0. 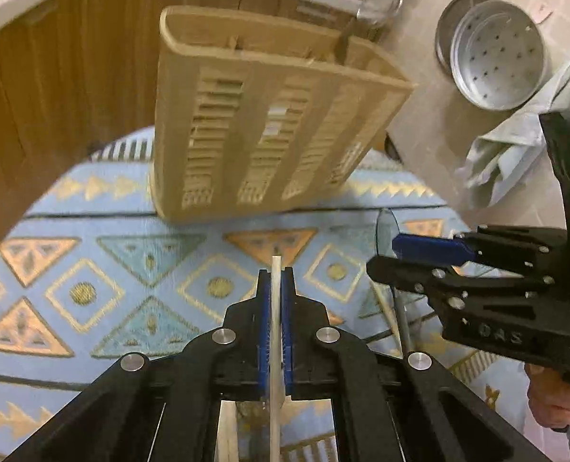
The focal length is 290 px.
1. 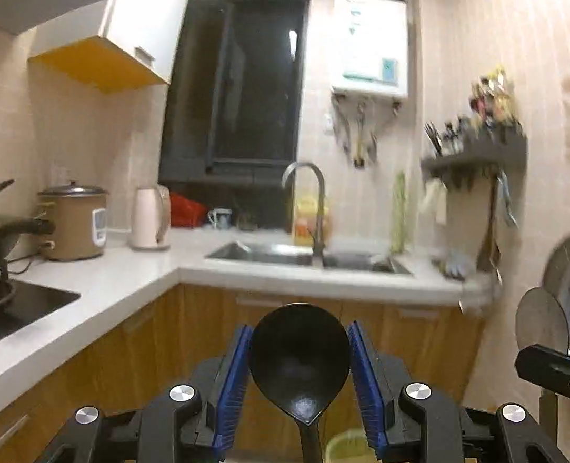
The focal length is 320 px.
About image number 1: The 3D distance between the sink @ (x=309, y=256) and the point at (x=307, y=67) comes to 91.1 centimeters.
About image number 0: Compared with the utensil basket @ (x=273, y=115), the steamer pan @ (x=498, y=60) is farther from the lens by 28.8 centimeters.
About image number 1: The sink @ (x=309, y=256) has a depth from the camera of 133.3 centimeters.
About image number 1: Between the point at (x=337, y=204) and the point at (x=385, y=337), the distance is 72.2 centimeters.
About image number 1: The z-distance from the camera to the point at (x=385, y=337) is 95.3 centimeters.
